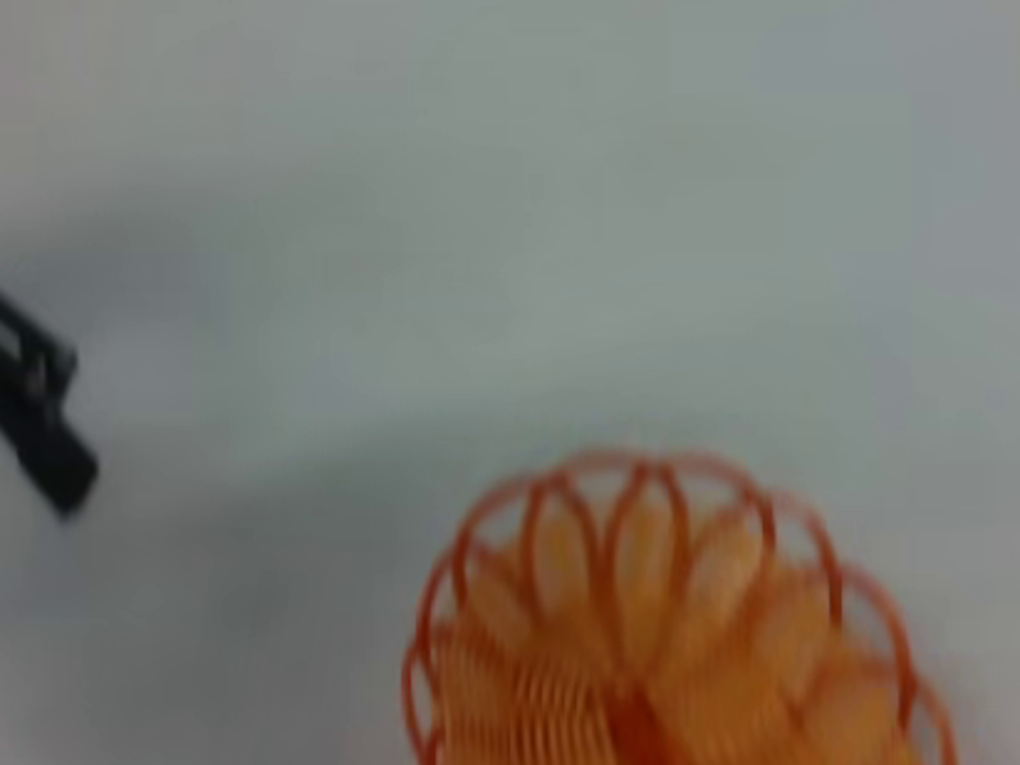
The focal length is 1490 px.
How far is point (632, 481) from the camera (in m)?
0.426
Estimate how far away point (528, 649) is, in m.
0.404
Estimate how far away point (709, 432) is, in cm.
45.5
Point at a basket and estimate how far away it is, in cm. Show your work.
Position in the image: (672, 736)
Edges: (406, 727), (926, 686)
Size in pixels = √((926 - 406)² + (727 - 686)²) = 522 px
Real size ≈ 13.9 cm
Depth = focal length × real size / size in pixels = 1490 × 13.9 / 522 = 39.7 cm
